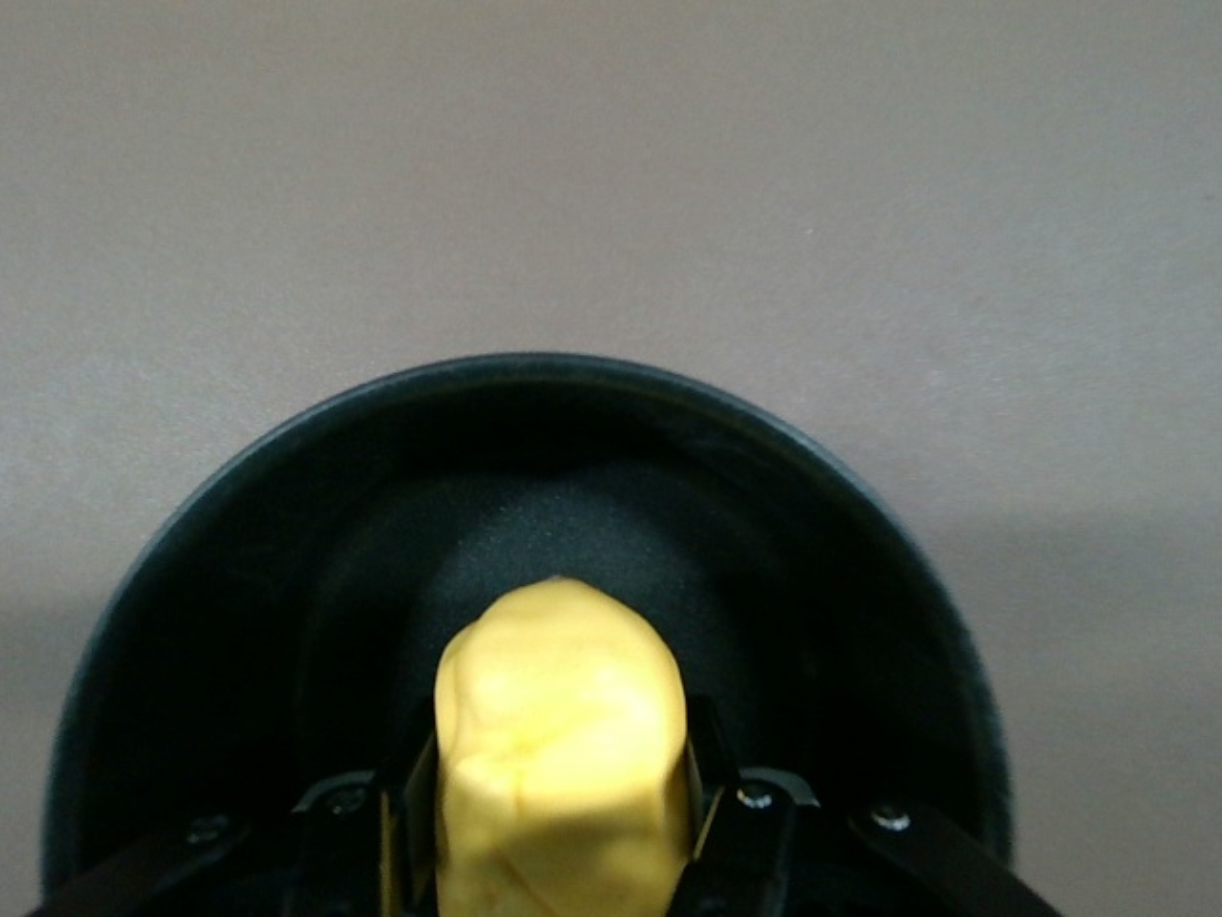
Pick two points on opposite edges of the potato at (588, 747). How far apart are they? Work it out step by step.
Physical size ≈ 4.8 cm
Edges: (430, 747), (688, 747)
Size in the image = 688 − 430 = 258 px
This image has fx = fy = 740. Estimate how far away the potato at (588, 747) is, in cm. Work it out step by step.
Distance = focal length × physical size ÷ size in the image = 740 × 4.8 ÷ 258 = 13.8 cm
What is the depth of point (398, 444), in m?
0.175
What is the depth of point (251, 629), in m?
0.179
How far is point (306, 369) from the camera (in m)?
0.221
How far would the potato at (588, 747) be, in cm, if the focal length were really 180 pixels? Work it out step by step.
Distance = focal length × physical size ÷ size in the image = 180 × 4.8 ÷ 258 = 3.3 cm
